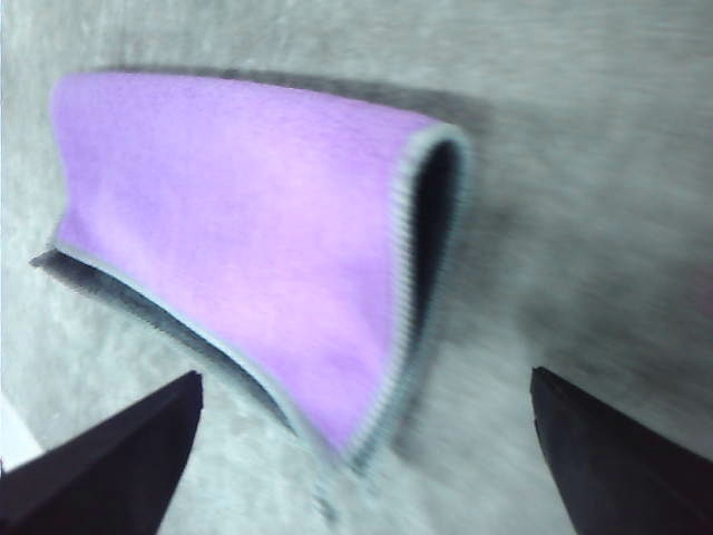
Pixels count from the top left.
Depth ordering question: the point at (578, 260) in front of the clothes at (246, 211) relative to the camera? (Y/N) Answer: Y
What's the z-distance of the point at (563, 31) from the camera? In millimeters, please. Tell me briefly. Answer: The distance between the lens and the point at (563, 31) is 121 millimeters.
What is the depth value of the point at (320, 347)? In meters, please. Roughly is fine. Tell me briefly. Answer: The camera sees the point at (320, 347) at a depth of 0.17 meters.
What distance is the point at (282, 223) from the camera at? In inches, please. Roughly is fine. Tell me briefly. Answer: In this image, the depth of the point at (282, 223) is roughly 7 inches.
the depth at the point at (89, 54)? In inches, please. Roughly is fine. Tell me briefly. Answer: From where the picture was taken, the point at (89, 54) is about 11 inches away.
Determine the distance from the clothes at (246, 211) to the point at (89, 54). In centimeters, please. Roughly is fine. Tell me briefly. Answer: The straight-line distance between the clothes at (246, 211) and the point at (89, 54) is 18 centimeters.
